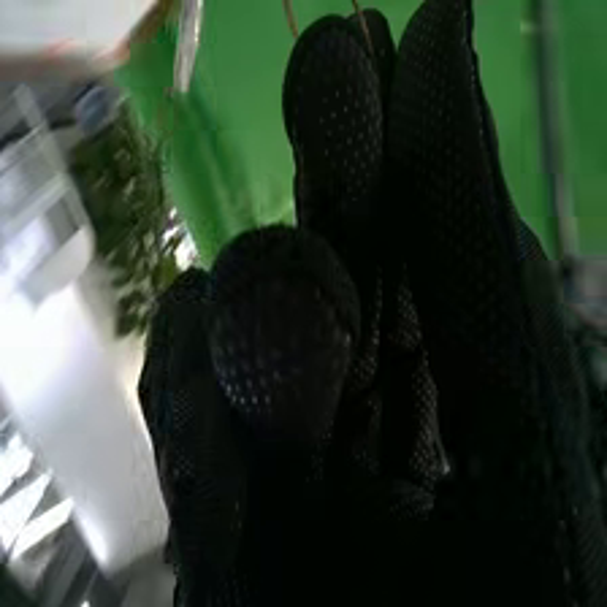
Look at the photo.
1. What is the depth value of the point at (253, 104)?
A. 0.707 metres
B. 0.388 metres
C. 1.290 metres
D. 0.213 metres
C
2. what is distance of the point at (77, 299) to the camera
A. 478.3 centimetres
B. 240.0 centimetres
B
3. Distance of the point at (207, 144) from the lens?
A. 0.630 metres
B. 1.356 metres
B
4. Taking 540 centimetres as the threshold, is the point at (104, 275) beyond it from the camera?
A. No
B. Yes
A
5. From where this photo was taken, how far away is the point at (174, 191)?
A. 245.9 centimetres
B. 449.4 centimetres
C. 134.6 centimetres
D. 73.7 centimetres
C
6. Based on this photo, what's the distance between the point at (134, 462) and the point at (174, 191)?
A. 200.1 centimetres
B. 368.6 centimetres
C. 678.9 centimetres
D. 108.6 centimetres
A
